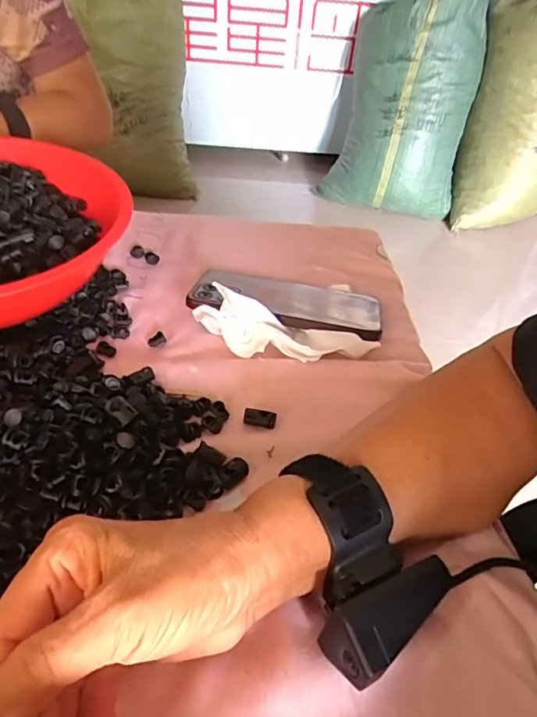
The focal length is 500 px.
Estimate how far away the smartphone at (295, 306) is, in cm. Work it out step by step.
Edge pixels: (192, 287), (382, 319)
Physical size parallel to the image plane ≈ 16.6 cm
Size in the image = √((382 − 192)² + (319 − 287)²) = 193 px
Distance = focal length × physical size ÷ size in the image = 500 × 16.6 ÷ 193 = 43.0 cm
